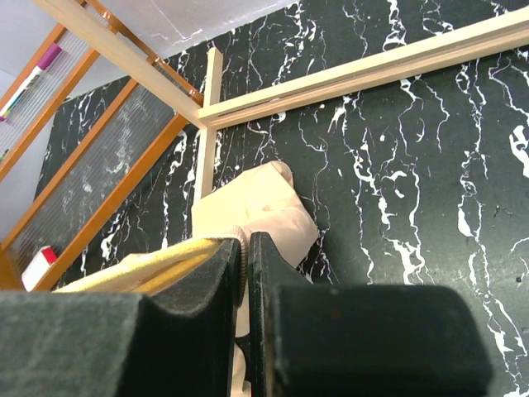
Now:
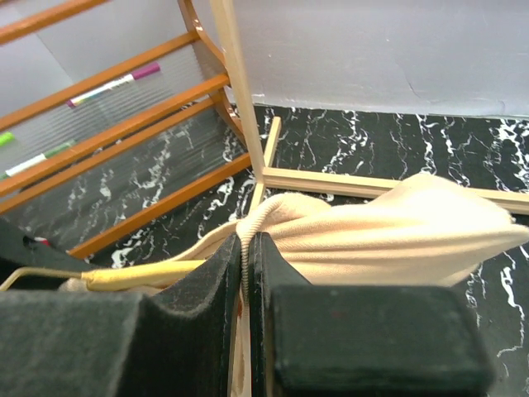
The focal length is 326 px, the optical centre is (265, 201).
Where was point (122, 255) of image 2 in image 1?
[108, 242]
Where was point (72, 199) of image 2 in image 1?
[65, 204]
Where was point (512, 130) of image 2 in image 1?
out of view
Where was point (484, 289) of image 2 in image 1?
[486, 167]
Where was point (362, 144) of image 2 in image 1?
[311, 38]
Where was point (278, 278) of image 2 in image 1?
on the gripper
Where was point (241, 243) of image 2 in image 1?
moved
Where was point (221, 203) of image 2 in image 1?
[179, 162]
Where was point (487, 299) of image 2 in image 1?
[491, 179]
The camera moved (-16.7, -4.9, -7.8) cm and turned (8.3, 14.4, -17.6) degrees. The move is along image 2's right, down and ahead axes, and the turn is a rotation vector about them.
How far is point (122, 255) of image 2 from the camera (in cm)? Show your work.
Match in image 1: (108, 242)
Lens distortion: small
Without the rotation = (108, 242) rotated by (-8.3, -14.4, 17.6) degrees = (-28, 228)
Parallax in x = -28 − 122 = -150 px
Pixels from centre = -28 − 265 = -293 px
Depth = (focal length × move right − pixels from centre × move ahead) ÷ parallax = (326 × (-16.7) − (-293) × (-7.8)) ÷ (-150) = (-5444.2 − 2285.4) ÷ (-150) = -7729.6 ÷ (-150) = 51.5 cm
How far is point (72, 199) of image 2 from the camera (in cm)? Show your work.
Match in image 1: (65, 204)
Lens distortion: small
Without the rotation = (65, 204) rotated by (-8.3, -14.4, 17.6) degrees = (-66, 168)
Parallax in x = -66 − 72 = -138 px
Pixels from centre = -66 − 265 = -331 px
Depth = (focal length × move right − pixels from centre × move ahead) ÷ parallax = (326 × (-16.7) − (-331) × (-7.8)) ÷ (-138) = (-5444.2 − 2581.8) ÷ (-138) = -8026 ÷ (-138) = 58.2 cm
